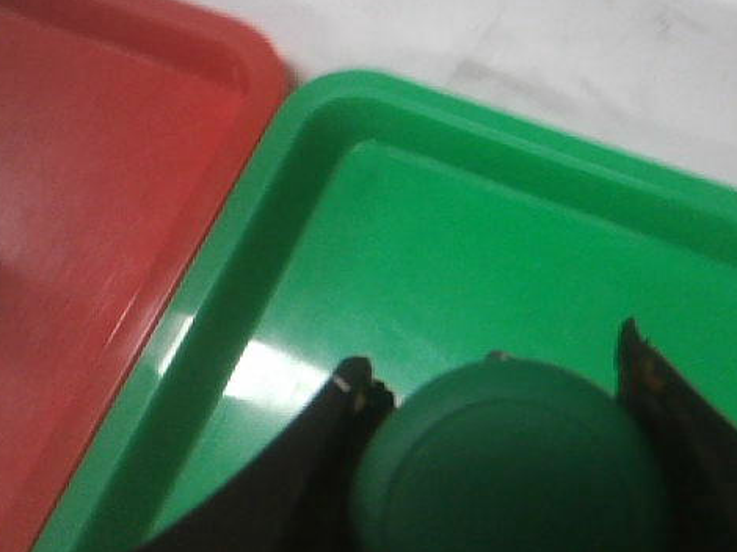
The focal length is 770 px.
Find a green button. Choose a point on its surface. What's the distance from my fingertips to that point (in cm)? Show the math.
Where the fingertips would meet: pixel (506, 413), depth ≈ 11.7 cm
Green button: pixel (515, 486), depth ≈ 8.7 cm
Ahead = object depth − fingertip depth = 8.7 − 11.7 = -3.0 cm
Right of the fingertips ≈ 0.0 cm
Down from the fingertips ≈ 0.0 cm
Total distance = √(ahead² + right² + down²) = √((-3.0)² + 0.0² + 0.0²) = 3.0 cm
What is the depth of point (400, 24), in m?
0.366
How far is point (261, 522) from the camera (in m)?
0.072
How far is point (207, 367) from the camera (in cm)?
30.1
